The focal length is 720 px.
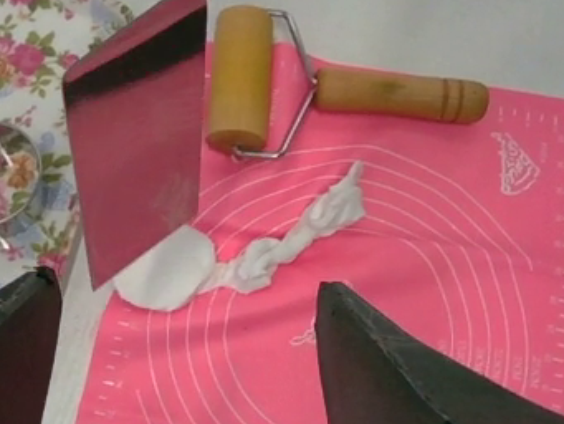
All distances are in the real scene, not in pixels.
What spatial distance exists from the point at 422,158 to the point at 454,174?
0.94 inches

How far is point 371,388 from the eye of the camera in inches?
3.95

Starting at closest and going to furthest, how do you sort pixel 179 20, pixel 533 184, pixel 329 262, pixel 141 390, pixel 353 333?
pixel 353 333, pixel 179 20, pixel 141 390, pixel 329 262, pixel 533 184

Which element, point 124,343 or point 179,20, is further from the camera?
point 124,343

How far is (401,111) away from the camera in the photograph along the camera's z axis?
496mm

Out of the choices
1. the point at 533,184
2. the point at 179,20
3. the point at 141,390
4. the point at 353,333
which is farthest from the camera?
the point at 533,184

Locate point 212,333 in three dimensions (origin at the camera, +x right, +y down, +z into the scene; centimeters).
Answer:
(-4.4, 7.6, 44.7)

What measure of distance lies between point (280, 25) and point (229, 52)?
67 millimetres

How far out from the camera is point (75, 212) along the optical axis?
0.457m

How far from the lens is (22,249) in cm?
45.0

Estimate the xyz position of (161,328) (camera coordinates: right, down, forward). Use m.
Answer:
(-0.076, 0.073, 0.441)

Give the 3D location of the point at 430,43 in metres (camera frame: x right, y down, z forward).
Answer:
(0.106, -0.122, 0.532)

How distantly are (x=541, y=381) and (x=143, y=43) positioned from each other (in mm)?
354

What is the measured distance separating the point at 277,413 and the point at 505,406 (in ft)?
1.212

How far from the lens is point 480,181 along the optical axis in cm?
50.2

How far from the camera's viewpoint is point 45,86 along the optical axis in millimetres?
486

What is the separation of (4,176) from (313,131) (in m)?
0.212

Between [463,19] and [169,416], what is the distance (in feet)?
1.154

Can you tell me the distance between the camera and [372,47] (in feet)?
1.725

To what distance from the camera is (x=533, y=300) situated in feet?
1.577

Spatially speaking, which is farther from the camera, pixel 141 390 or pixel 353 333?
pixel 141 390

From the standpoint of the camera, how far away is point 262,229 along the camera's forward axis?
0.469 metres

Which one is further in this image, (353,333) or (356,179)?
(356,179)
